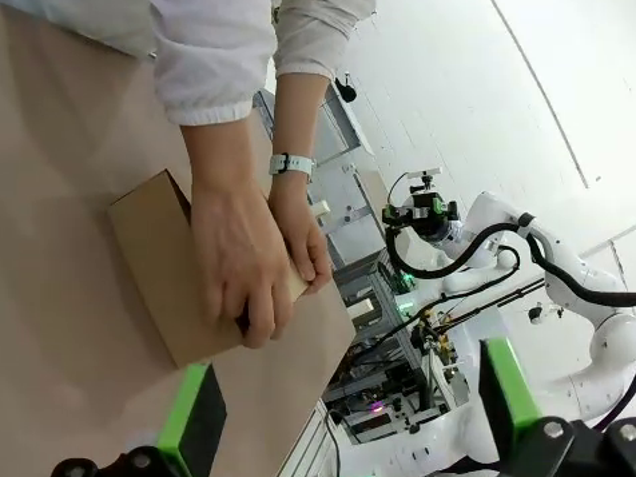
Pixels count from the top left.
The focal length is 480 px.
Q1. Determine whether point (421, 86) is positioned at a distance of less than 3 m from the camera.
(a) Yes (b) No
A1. (b)

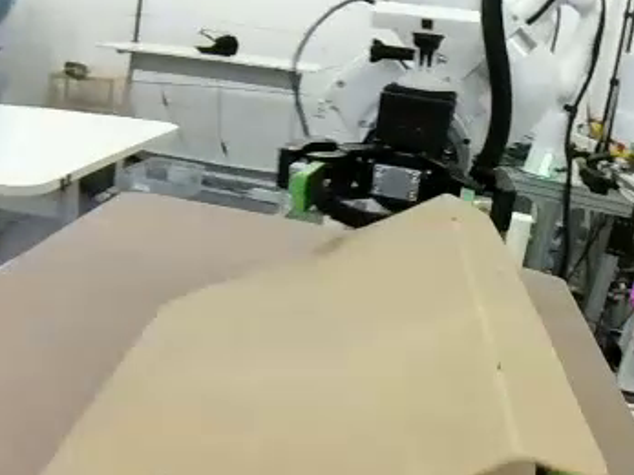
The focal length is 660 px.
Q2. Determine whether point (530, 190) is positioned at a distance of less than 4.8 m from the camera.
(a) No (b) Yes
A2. (b)

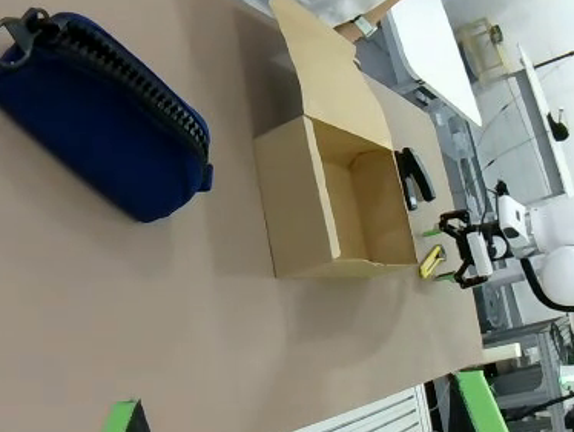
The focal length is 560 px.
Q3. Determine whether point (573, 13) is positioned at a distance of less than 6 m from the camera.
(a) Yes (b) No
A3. (a)

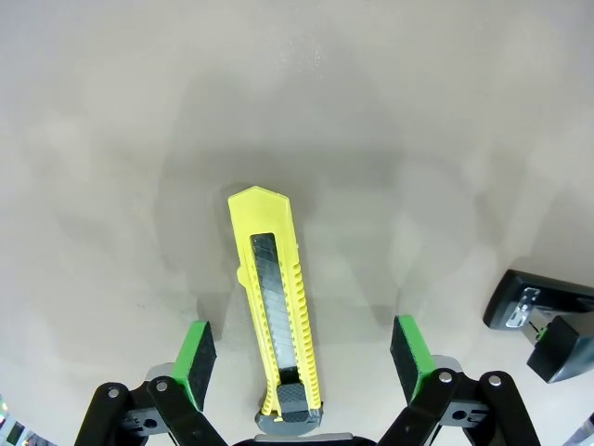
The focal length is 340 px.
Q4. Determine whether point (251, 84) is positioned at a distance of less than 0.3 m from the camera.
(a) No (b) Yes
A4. (b)

